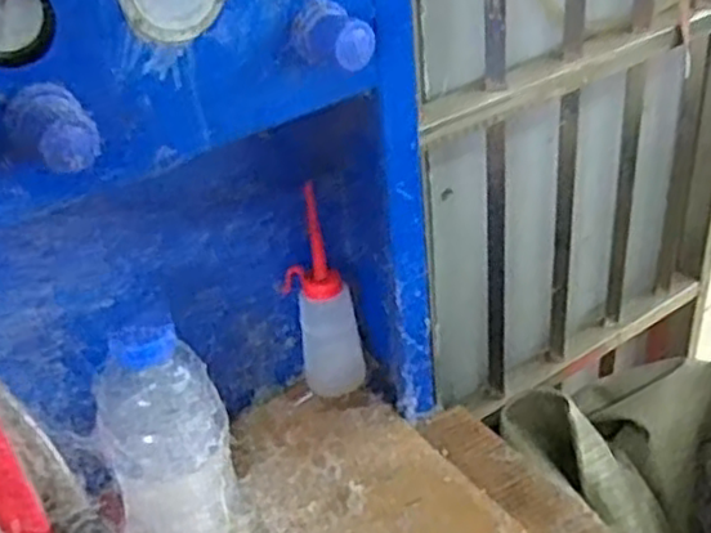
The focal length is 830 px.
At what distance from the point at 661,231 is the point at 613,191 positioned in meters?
0.126

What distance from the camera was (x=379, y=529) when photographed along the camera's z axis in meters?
0.607

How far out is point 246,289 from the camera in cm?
66.5

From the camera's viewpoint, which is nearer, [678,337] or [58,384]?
[58,384]

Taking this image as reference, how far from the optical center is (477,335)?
949mm

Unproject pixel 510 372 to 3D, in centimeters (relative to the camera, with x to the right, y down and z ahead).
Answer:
(19.1, 13.1, 102.4)

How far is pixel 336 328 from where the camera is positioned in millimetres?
700

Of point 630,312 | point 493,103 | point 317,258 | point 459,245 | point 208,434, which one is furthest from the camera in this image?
point 630,312

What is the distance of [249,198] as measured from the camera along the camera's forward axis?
0.624 metres

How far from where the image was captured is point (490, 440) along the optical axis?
67.7cm

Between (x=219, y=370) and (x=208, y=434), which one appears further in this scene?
(x=219, y=370)

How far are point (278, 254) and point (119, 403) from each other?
18.1cm

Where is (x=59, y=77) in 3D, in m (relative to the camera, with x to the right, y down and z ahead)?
(-0.143, -0.091, 0.406)

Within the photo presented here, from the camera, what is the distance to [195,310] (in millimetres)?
641

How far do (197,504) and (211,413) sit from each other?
0.071 metres

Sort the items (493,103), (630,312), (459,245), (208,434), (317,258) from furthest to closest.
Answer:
(630,312)
(459,245)
(493,103)
(317,258)
(208,434)

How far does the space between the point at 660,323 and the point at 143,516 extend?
809 millimetres

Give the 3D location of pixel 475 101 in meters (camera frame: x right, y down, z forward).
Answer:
(0.110, -0.151, 0.759)

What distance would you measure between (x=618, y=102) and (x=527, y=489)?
1.590 feet

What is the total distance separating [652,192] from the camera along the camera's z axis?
3.399ft

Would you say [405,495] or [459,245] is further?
[459,245]

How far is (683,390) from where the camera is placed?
0.833 meters

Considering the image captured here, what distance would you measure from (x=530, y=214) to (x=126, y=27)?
0.609 m
